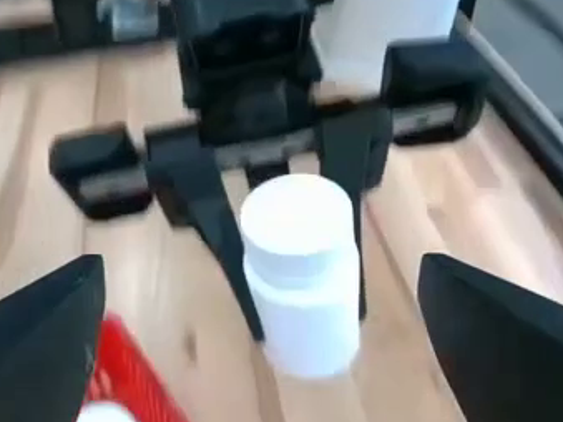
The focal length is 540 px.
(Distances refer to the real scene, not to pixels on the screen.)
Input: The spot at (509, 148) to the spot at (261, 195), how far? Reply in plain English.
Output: The estimated distance from the spot at (261, 195) to the spot at (509, 148) is 13.1 inches.
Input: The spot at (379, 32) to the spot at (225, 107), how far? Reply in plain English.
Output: The estimated distance from the spot at (225, 107) to the spot at (379, 32) is 10.7 inches.
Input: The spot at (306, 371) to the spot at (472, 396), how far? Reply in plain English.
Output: The estimated distance from the spot at (472, 396) to the spot at (306, 371) is 4.5 inches.
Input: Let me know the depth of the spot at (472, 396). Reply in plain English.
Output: The spot at (472, 396) sits 3.7 inches from the camera.
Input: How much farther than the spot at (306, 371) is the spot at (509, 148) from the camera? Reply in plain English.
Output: Relative to the camera, the spot at (509, 148) is deeper than the spot at (306, 371) by 9.7 inches.
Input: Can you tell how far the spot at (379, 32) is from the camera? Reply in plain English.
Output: The camera sees the spot at (379, 32) at a depth of 17.8 inches.
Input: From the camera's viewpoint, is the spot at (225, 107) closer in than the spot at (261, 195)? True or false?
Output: False.
